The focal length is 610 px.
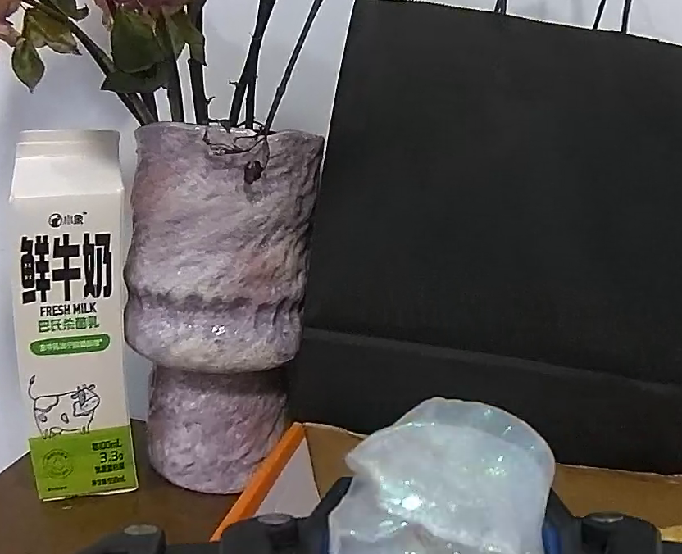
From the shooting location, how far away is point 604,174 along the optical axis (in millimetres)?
307

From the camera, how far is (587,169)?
0.31m

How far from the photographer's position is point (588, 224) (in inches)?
12.34

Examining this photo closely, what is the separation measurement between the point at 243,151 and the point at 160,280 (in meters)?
0.09

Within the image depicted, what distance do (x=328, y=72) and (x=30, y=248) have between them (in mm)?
248

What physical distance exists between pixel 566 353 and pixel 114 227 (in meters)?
0.27

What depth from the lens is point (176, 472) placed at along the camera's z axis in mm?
390

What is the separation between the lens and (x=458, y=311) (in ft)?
1.11

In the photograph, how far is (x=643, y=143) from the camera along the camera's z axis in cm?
29.8

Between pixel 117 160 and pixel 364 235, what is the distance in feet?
0.53

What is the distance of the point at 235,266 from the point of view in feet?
1.15

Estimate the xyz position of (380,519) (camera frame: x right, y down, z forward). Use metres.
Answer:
(0.006, 0.044, 0.106)

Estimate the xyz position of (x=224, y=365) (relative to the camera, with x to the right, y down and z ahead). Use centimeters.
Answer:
(-7.0, 5.1, 35.7)

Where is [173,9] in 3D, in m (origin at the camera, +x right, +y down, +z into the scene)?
(-0.091, -0.139, 0.290)

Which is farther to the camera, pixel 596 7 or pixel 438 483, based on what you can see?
pixel 596 7

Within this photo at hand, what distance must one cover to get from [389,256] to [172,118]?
0.15m

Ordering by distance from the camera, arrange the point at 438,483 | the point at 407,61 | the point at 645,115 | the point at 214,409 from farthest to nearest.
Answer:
the point at 214,409, the point at 407,61, the point at 645,115, the point at 438,483

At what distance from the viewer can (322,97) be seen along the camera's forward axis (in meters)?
0.45

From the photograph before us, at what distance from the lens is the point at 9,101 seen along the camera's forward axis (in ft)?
1.66

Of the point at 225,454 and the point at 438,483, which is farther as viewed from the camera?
the point at 225,454

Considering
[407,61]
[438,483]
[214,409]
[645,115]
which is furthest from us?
[214,409]

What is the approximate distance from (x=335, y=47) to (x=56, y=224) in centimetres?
23.9

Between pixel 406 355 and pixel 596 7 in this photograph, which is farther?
pixel 596 7
